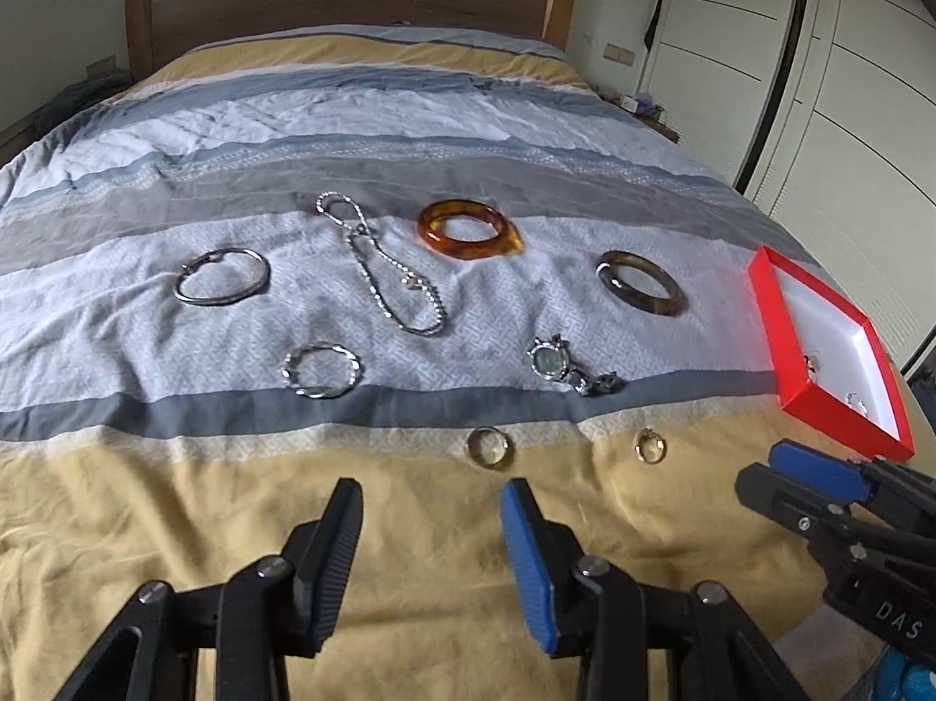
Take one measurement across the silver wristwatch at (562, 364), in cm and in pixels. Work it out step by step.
True size ≈ 5.3 cm
Edge pixels: (532, 344), (606, 394)
Apparent size = √((606 − 532)² + (394 − 344)²) = 89 px
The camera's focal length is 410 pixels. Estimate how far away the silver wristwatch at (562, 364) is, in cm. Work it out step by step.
Distance = focal length × true size / apparent size = 410 × 5.3 / 89 = 24.4 cm
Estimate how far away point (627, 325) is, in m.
0.260
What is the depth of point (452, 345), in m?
0.235
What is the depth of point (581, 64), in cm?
140.6
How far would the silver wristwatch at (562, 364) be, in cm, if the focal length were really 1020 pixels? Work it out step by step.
Distance = focal length × true size / apparent size = 1020 × 5.3 / 89 = 60.7 cm
